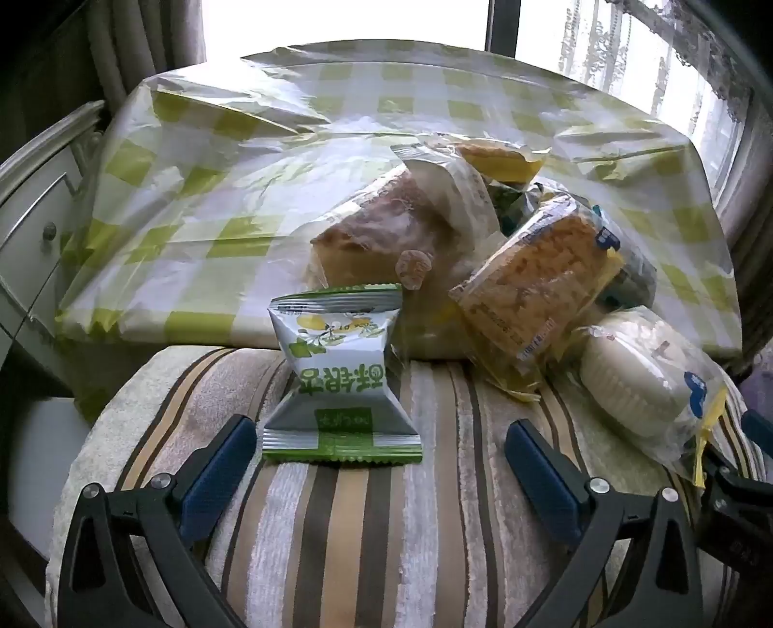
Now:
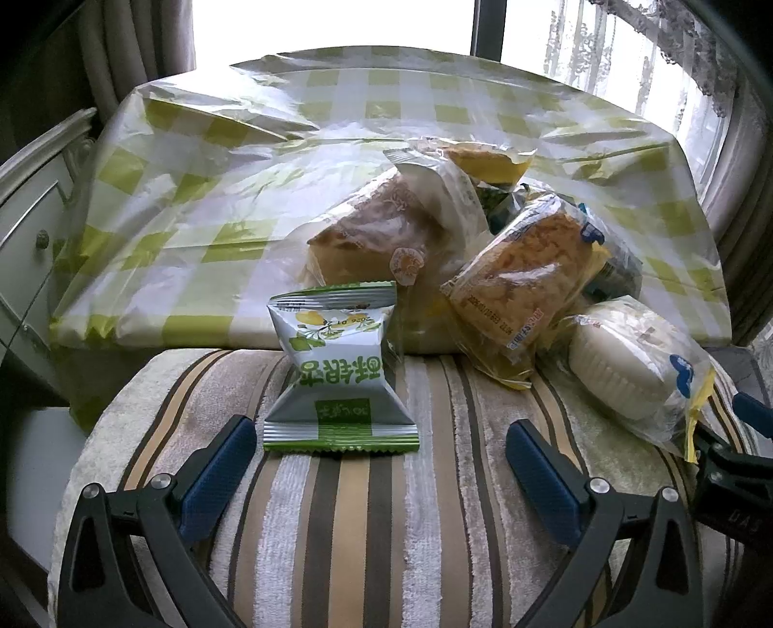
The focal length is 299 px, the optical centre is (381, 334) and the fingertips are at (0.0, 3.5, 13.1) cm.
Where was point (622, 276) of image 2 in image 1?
[636, 283]
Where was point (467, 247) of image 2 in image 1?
[477, 249]
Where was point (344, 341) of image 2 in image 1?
[345, 348]
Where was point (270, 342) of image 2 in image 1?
[273, 343]
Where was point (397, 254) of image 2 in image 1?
[404, 257]
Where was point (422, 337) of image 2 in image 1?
[429, 343]
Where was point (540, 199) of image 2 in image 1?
[555, 200]
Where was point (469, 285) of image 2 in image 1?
[479, 291]
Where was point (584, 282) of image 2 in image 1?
[598, 291]
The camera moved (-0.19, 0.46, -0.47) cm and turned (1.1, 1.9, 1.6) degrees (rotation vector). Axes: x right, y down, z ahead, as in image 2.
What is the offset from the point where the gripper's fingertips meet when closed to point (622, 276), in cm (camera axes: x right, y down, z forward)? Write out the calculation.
In image 1: (636, 283)
Lens distortion: too large to triangulate
Depth by eye ≈ 15.8 cm
Right of the camera ≈ 17.1 cm
Down from the camera ≈ -4.1 cm
From the fingertips = (right, down, depth) - fingertips = (17.1, -4.1, 15.8) - (0.0, 3.5, 13.1) = (17.1, -7.6, 2.7) cm
Would the fingertips close on that exact spot? no
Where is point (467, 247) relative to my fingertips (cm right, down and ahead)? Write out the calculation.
In image 1: (477, 249)
Lens distortion: small
Without the rotation = (477, 249) rotated by (-1.1, -1.9, -1.6) degrees = (463, 254)
Parallax in y = 254 - 247 = 7 px, too small to triangulate
Depth by eye ≈ 15.0 cm
Right of the camera ≈ 4.6 cm
Down from the camera ≈ -4.7 cm
From the fingertips = (right, down, depth) - fingertips = (4.6, -4.7, 15.0) - (0.0, 3.5, 13.1) = (4.6, -8.2, 1.9) cm
Would the fingertips close on that exact spot? no
